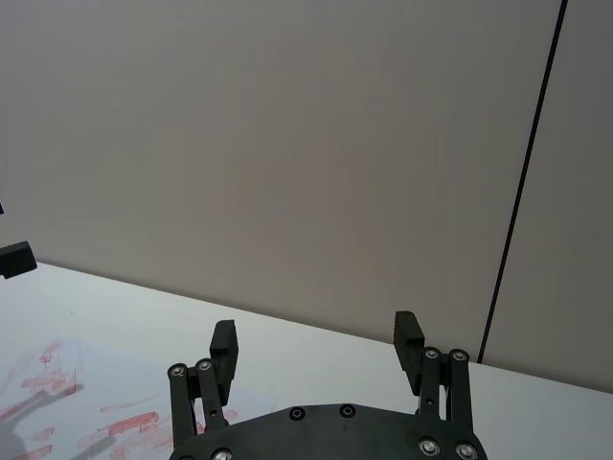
Prompt: Estimate depth: the spot at pixel column 318, row 254.
Response: 18.4in

Prompt: Compute the depth of the spot at pixel column 308, row 214 in camera coordinates.
Response: 17.9in

Prompt: More than 40in between the camera and the spot at pixel column 168, row 232?
Response: no

Prompt: Distance, the spot at pixel column 467, row 293 to the spot at pixel column 353, row 317?
Response: 5.5in

Prompt: Depth estimate for the spot at pixel column 467, row 293, please.
Response: 17.1in

Prompt: What's the length of the vector from the spot at pixel column 308, row 214 to the spot at pixel column 341, row 228?
Response: 1.7in

Prompt: Please tell me the depth of the spot at pixel column 341, row 228 as seen from the camera.
Response: 17.7in

Prompt: Checking: how far is the spot at pixel column 192, row 34 from my camera right now?
Response: 17.1in

